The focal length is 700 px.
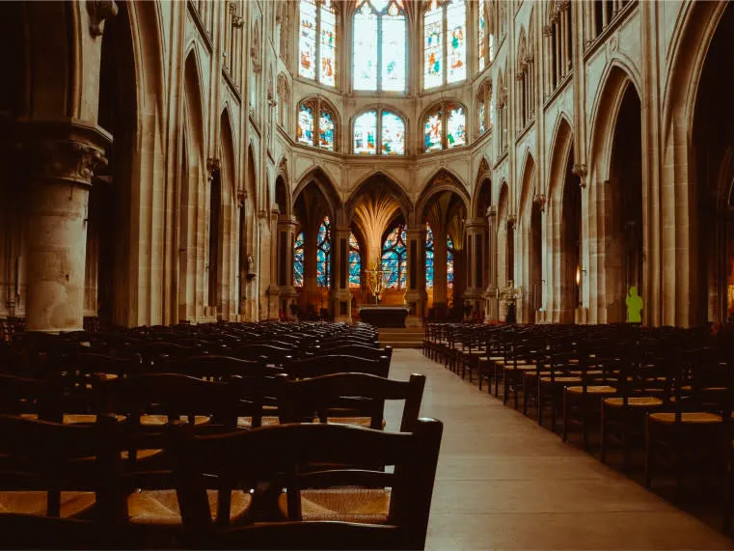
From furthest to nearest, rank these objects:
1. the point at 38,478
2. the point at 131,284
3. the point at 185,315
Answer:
the point at 185,315, the point at 131,284, the point at 38,478

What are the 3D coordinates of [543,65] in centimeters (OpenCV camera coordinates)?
(689, -821, 2728)

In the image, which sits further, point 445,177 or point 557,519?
point 445,177

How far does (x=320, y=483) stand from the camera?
2681mm

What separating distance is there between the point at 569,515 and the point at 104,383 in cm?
303

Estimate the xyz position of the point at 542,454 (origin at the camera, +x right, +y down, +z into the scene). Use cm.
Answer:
(162, 166, 646)

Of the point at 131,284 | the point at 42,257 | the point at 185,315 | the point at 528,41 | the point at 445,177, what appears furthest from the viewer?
the point at 445,177

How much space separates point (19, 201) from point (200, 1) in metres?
8.04

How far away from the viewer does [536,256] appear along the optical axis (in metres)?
30.6

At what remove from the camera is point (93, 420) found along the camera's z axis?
426 centimetres

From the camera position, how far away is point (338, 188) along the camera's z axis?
42427 millimetres

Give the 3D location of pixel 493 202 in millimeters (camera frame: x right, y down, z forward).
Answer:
(6661, -3864, 36823)

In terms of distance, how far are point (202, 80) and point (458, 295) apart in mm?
31441

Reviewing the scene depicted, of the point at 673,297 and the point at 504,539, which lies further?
the point at 673,297

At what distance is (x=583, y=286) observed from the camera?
22794 mm

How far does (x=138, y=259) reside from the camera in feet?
50.0

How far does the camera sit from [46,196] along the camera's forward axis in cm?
1084

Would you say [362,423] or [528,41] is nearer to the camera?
[362,423]

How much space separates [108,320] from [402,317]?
17.2 m

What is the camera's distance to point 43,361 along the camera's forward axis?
4.88m

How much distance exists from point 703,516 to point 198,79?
1853 cm

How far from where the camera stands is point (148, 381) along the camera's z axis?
2.89m

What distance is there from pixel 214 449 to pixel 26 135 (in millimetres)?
10509
